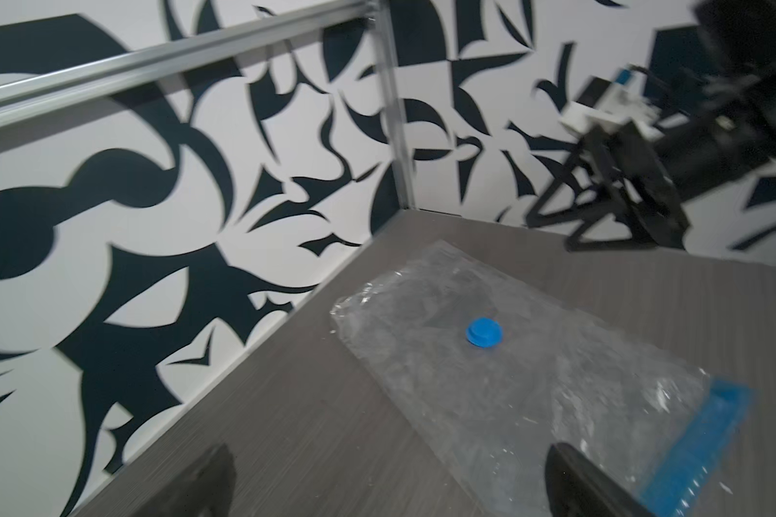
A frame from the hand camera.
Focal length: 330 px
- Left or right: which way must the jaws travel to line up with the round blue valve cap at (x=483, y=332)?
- Right.
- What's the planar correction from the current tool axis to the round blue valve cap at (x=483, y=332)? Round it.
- 15 cm right, 20 cm down.
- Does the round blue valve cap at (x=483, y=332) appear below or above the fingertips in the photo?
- Above.
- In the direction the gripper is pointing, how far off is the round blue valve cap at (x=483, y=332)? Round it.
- 34 cm.
